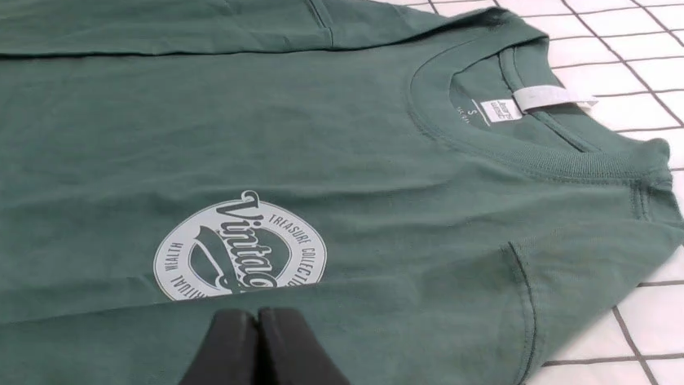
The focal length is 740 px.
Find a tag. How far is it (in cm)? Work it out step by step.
Location: (534, 97)
Edge pixels: (515, 100), (587, 94)
Size in pixels = √((587 - 515)² + (100 - 94)²) = 72 px
Physical size ≈ 4.7 cm
Depth = focal length × physical size / size in pixels = 740 × 4.7 / 72 = 48.3 cm
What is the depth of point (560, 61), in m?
0.500
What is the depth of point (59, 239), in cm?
37.4
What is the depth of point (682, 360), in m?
0.293
